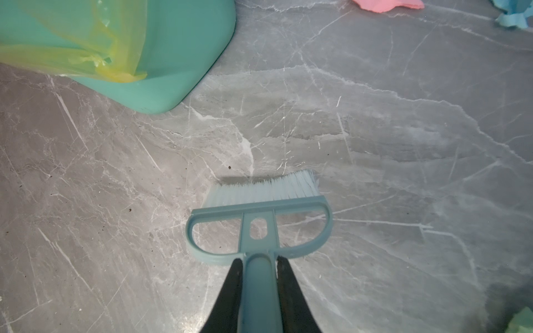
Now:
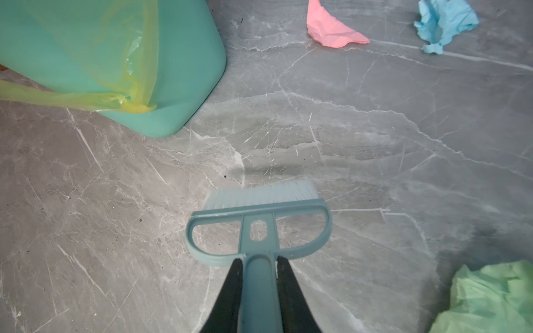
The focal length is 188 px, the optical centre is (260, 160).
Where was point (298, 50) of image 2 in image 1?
[328, 13]
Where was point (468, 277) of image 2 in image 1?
out of view
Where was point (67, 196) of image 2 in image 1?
[47, 174]
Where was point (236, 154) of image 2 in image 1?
[243, 141]
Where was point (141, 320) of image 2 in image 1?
[131, 322]
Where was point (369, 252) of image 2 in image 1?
[401, 275]
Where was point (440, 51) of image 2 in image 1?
[524, 25]
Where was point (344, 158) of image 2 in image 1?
[378, 157]
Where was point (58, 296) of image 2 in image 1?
[40, 285]
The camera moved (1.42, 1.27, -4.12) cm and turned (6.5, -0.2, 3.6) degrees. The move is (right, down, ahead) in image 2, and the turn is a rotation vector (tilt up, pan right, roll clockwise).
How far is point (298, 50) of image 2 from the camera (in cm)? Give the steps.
Match in image 1: (328, 13)
Lens distortion: small, but non-square pixels can throw off triangulation
Depth ≈ 27.5 cm
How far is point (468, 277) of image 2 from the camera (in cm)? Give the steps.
Match in image 1: out of view, so can't triangulate
Depth ≈ 14.3 cm
